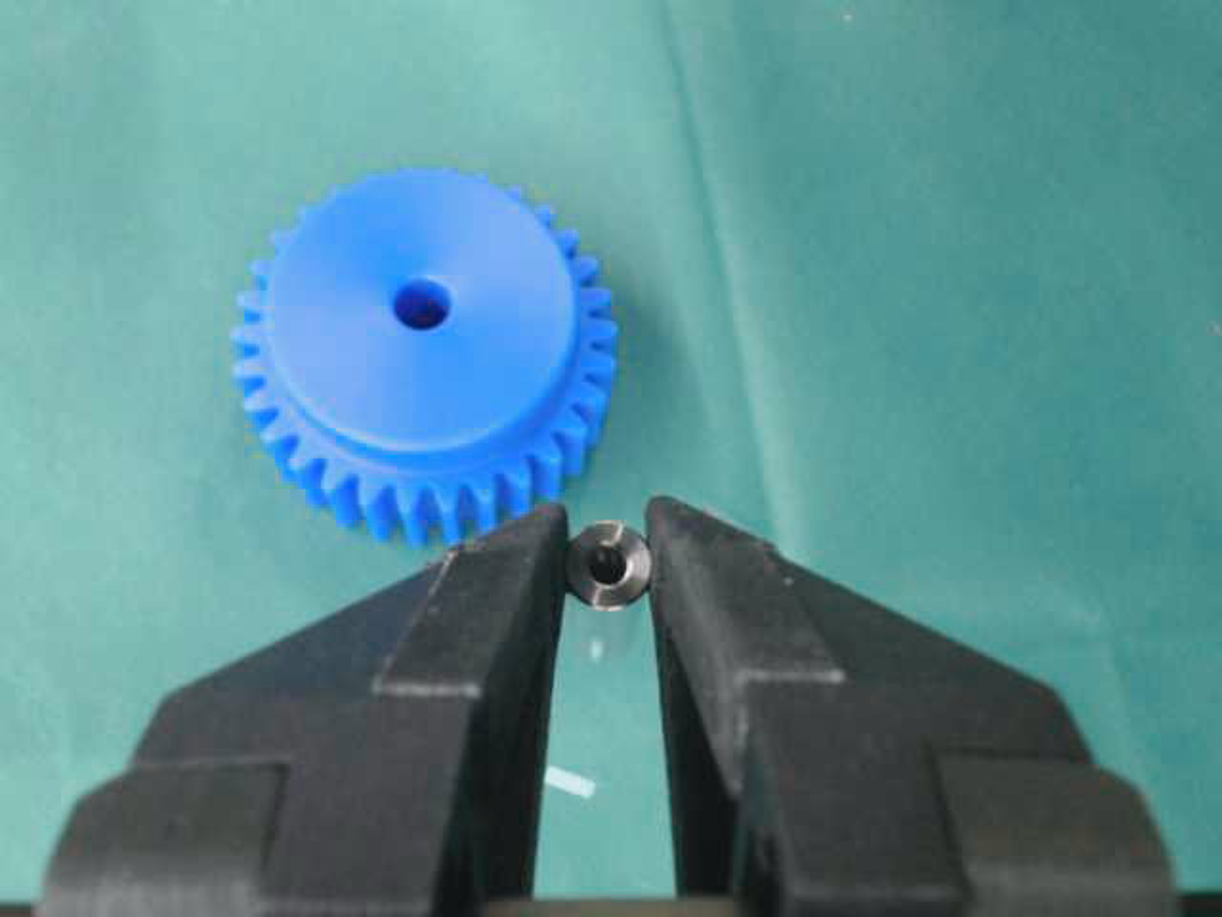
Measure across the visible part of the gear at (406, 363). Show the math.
True size ≈ 8.9 cm
Endpoints: (260, 437), (598, 268)
Size in pixels = √((598 - 260)² + (437 - 268)²) = 378 px
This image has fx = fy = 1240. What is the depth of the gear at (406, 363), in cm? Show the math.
Depth = focal length × true size / size in pixels = 1240 × 8.9 / 378 = 29.2 cm
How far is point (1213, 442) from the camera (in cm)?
32.7
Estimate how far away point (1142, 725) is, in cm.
30.3
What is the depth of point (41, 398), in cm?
31.0
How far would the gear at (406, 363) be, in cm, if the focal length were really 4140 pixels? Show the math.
Depth = focal length × true size / size in pixels = 4140 × 8.9 / 378 = 97.5 cm
